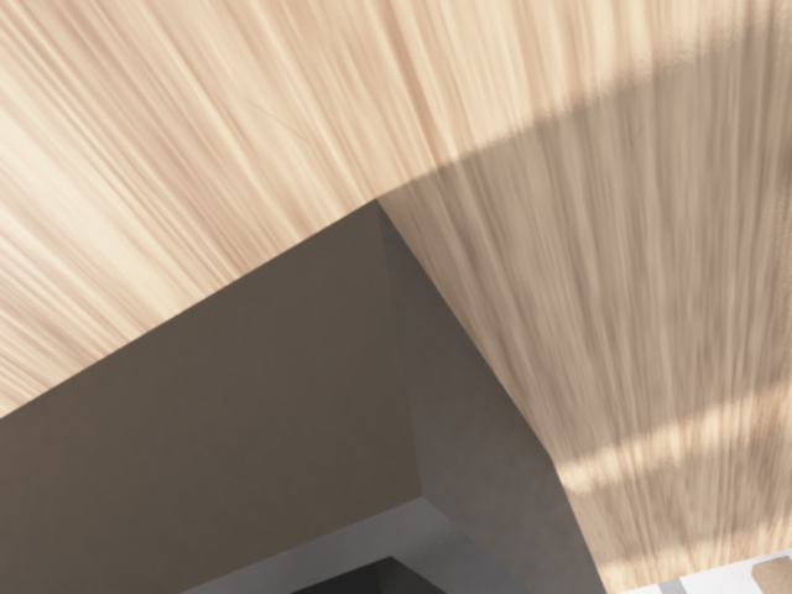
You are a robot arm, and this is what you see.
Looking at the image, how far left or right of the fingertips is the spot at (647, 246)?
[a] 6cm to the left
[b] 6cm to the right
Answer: [b]
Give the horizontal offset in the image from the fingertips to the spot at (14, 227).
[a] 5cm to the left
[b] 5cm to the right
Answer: [a]
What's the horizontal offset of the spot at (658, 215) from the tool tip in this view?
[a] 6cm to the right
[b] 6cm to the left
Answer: [a]
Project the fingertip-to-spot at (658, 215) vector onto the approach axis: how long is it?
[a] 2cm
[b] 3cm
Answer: [a]
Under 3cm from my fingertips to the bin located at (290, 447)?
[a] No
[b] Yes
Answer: [a]
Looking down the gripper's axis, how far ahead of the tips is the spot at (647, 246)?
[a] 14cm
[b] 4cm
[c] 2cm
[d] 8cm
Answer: [c]
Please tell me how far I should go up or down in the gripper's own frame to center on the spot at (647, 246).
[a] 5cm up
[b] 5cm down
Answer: [a]
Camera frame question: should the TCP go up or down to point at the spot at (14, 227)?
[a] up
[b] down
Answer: [a]
